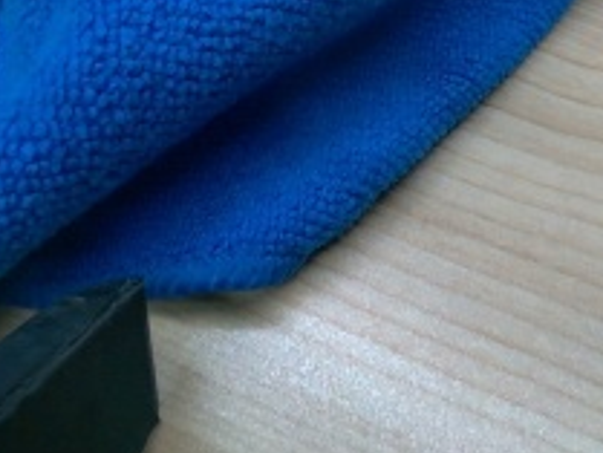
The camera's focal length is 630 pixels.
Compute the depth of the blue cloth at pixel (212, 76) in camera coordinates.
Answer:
~9.9 centimeters
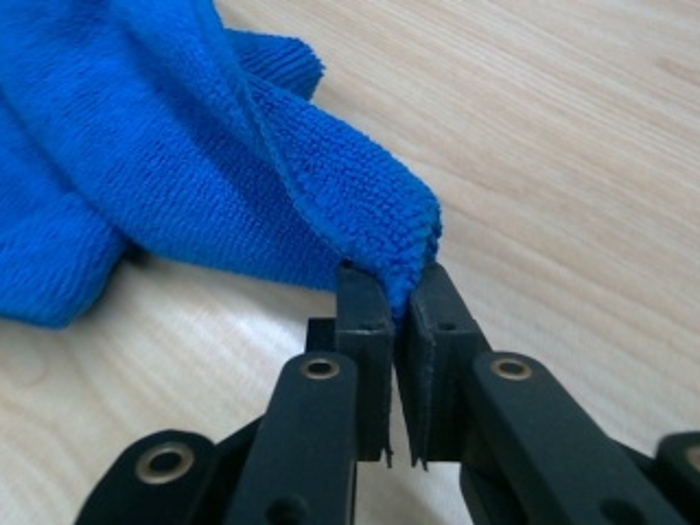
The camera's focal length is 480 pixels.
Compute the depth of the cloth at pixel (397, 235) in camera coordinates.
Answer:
~9.6 centimeters
